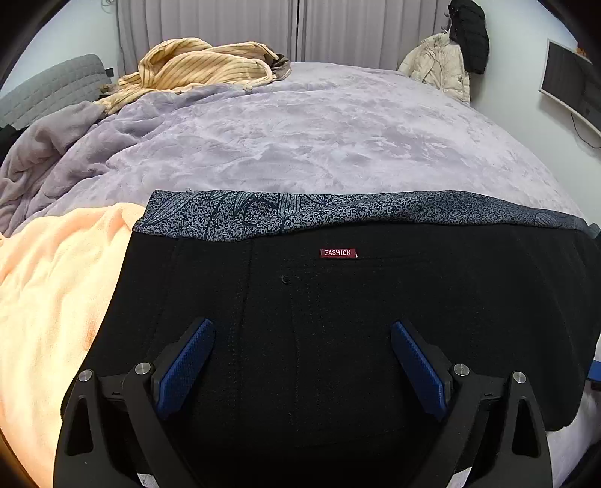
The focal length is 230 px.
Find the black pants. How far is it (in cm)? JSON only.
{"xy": [376, 319], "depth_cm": 10.7}
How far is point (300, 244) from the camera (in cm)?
13.4
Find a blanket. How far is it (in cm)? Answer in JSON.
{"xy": [319, 139], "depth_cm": 26.4}
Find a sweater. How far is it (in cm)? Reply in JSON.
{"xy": [199, 70], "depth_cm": 48.1}
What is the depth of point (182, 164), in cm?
22.4
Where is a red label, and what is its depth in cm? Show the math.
Location: (338, 252)
Edge pixels: (319, 253), (357, 253)
Span in pixels = 357 - 319 = 38 px
Physical span: about 2.2 cm
Distance from the camera = focal length * physical span / span in pixels = 230 * 2.2 / 38 = 13.3 cm
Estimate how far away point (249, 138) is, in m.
0.261
